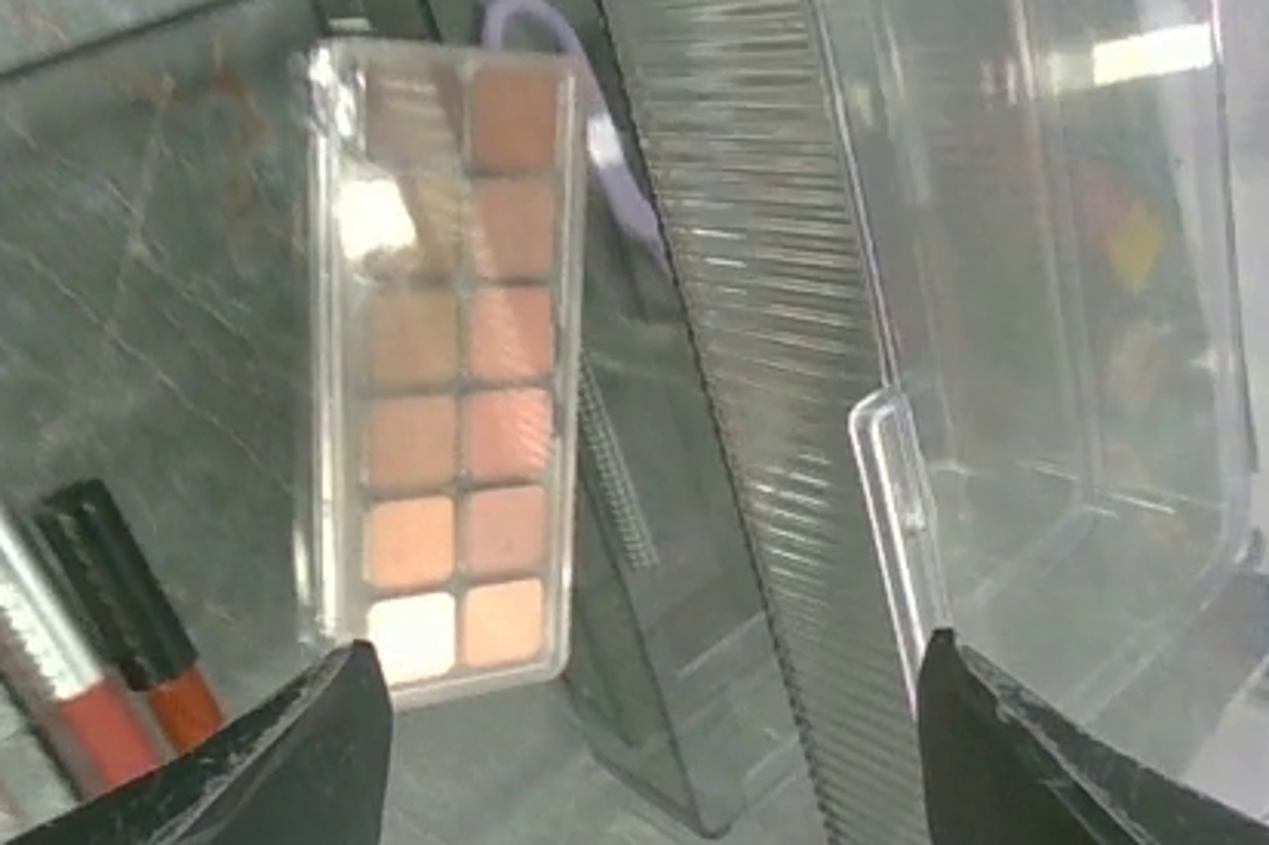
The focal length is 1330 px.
[request] If a sheet slid horizontally across the camera's lens and covered the black cap near (x=133, y=625) before the eyeshadow palette, which side did it come in from, left or right?
[reply] left
[request] If the arms must not cross, with one working from the image's left and the other from its right, which object goes to the left arm, the black cap near (x=133, y=625) or the eyeshadow palette?
[reply] the black cap
